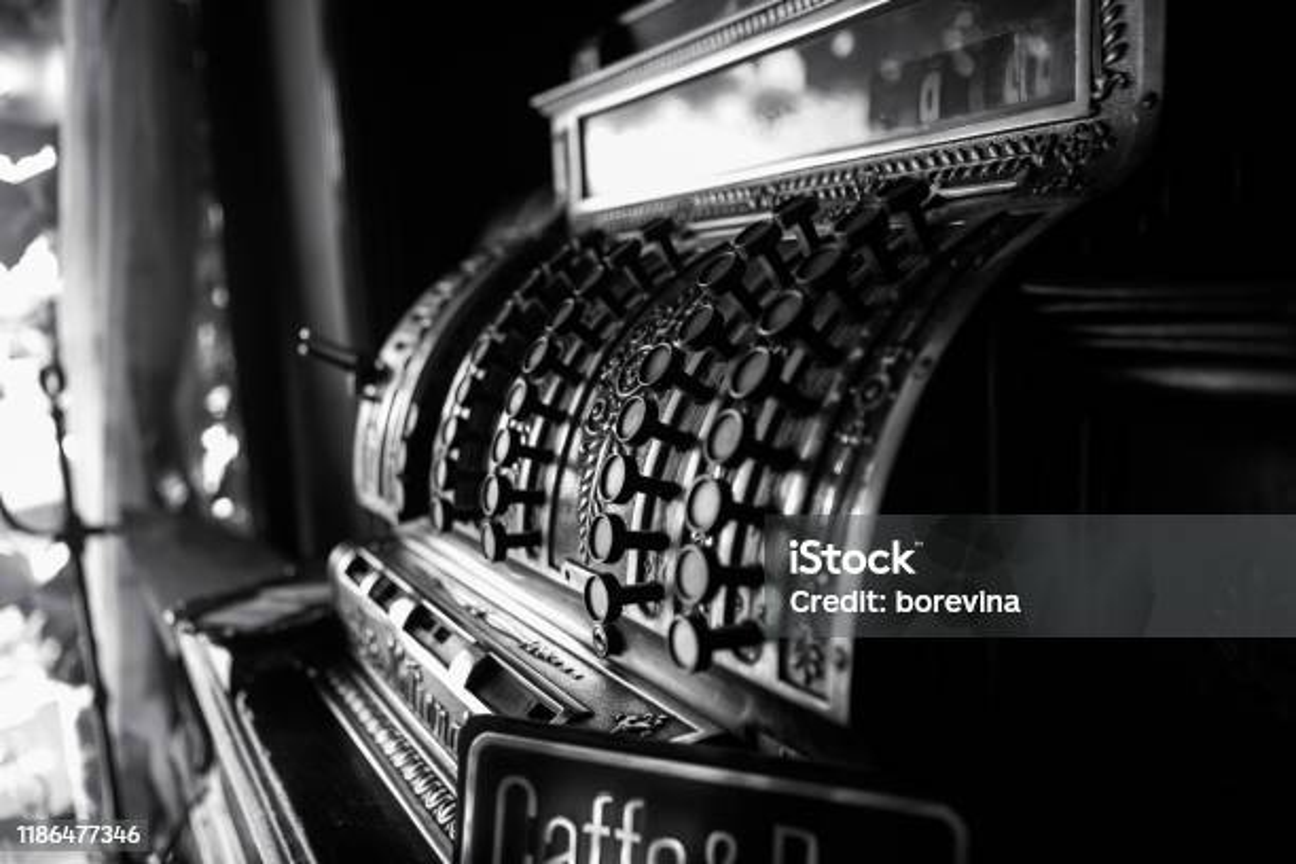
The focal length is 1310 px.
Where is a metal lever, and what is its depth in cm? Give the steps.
Location: (344, 361)
Endpoints: (297, 335), (382, 382)
Apparent size = sqrt((382 - 297)^2 + (382 - 335)^2) = 97 px
True size: about 6.5 cm
Depth = focal length * true size / apparent size = 1310 * 6.5 / 97 = 87.8 cm
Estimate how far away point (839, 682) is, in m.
0.53
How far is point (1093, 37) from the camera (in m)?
0.58
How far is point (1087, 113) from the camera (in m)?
0.58
